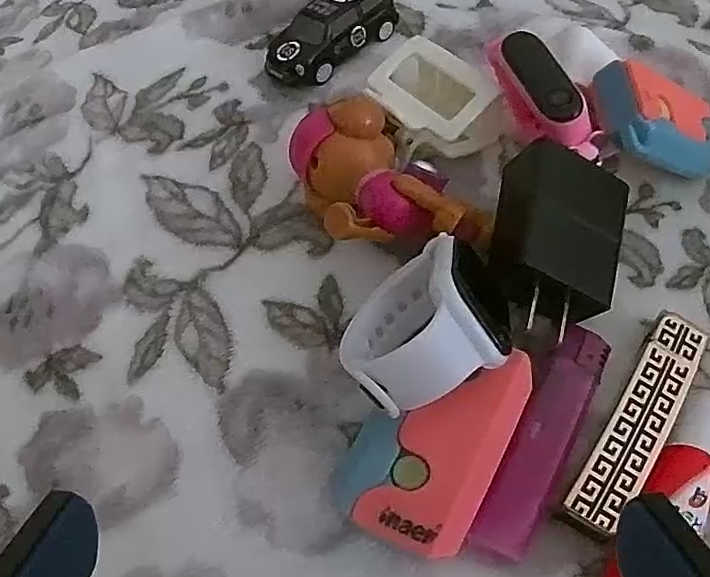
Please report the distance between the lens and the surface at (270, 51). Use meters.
0.277 meters
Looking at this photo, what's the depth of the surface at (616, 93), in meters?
0.204 meters
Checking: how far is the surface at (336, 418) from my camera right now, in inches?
7.8 inches
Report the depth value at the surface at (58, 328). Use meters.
0.225 meters
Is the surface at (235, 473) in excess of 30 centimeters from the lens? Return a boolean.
False
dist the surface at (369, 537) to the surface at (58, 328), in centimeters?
14.5 centimeters
